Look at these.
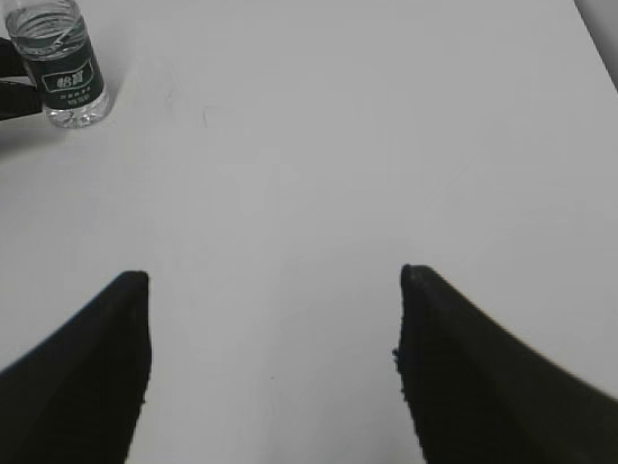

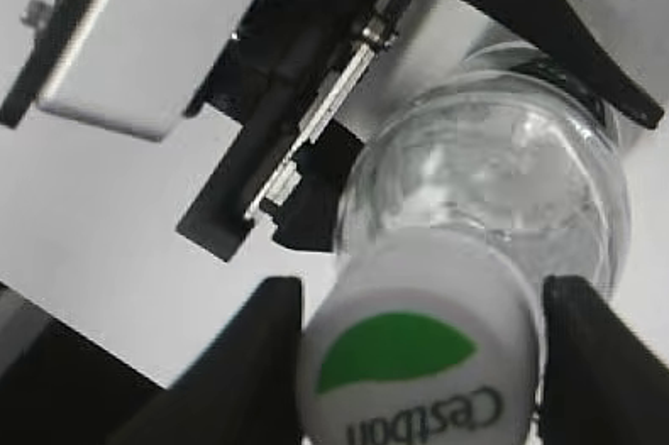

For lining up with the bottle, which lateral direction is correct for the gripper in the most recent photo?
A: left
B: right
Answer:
B: right
